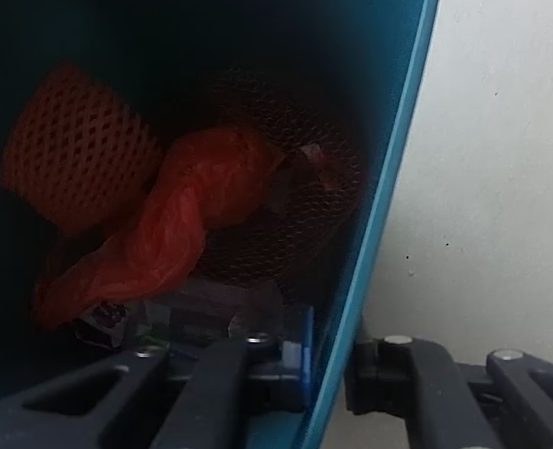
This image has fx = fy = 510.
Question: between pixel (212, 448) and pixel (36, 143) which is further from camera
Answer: Farther: pixel (36, 143)

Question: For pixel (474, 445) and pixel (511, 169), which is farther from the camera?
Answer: Pixel (511, 169) sits farther back.

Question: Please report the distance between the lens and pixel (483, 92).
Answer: About 358 mm from the camera.

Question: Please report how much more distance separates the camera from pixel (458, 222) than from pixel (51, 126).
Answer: Roughly 102 mm farther from the camera.

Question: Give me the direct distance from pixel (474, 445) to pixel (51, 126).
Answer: Looks like 246 mm.

